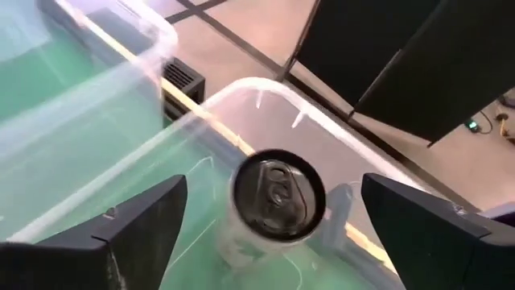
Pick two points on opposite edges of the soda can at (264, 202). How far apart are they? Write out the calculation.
Actual size ≈ 5.6 cm
Opposite edges: (247, 158), (284, 250)
Apparent size = √((284 − 247)² + (250 − 158)²) = 99 px
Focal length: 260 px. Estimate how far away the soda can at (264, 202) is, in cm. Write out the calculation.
Depth = focal length × actual size ÷ apparent size = 260 × 5.6 ÷ 99 = 14.7 cm
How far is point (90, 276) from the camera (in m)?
0.053
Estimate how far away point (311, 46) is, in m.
1.589
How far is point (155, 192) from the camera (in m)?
0.086
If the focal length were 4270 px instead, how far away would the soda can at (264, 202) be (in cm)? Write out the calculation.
Depth = focal length × actual size ÷ apparent size = 4270 × 5.6 ÷ 99 = 241.5 cm
